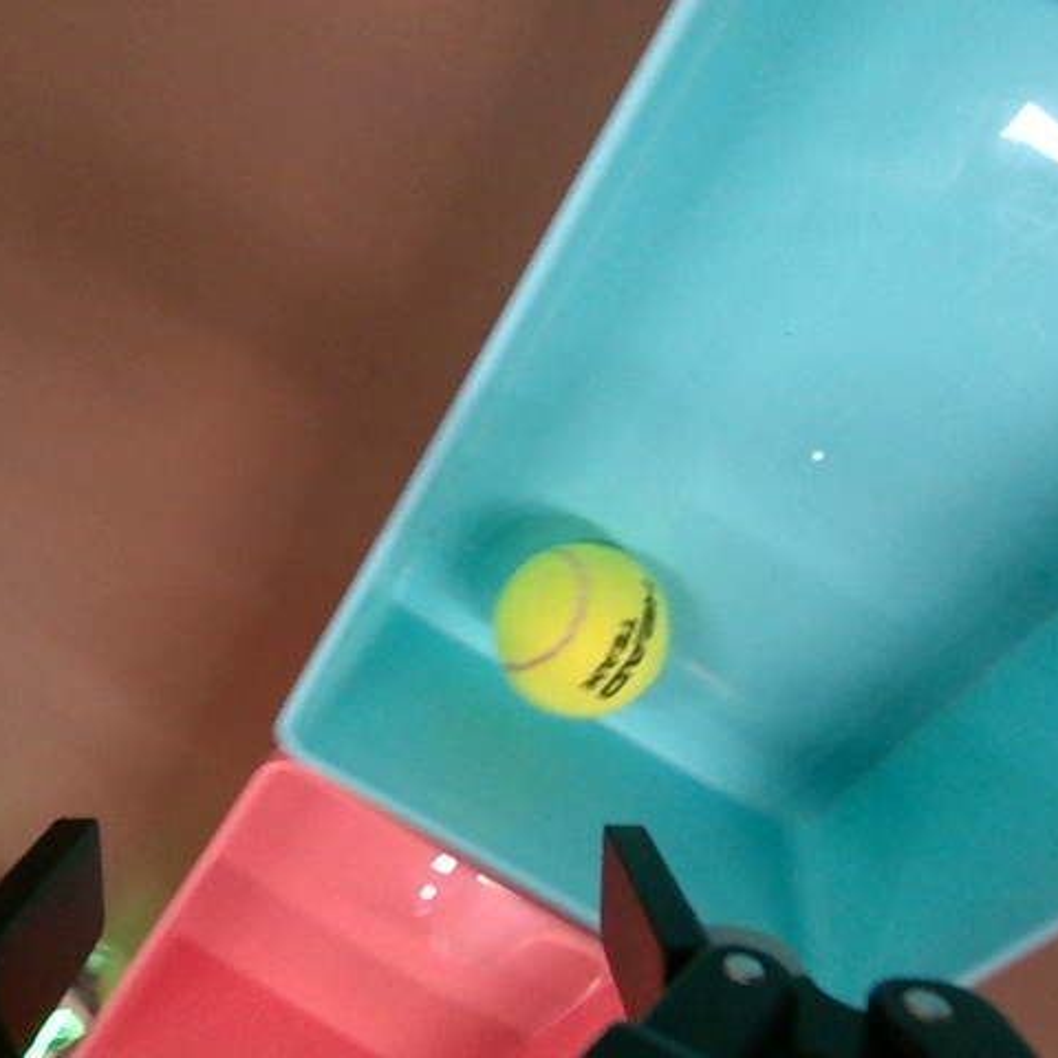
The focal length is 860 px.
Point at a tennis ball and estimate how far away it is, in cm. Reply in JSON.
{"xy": [578, 618], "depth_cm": 30.3}
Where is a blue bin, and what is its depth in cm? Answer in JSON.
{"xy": [799, 358], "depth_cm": 30.0}
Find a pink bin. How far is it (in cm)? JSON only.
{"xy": [325, 935], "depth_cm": 52.0}
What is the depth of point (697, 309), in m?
0.301
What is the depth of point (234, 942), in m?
0.548
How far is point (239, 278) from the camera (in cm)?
33.9
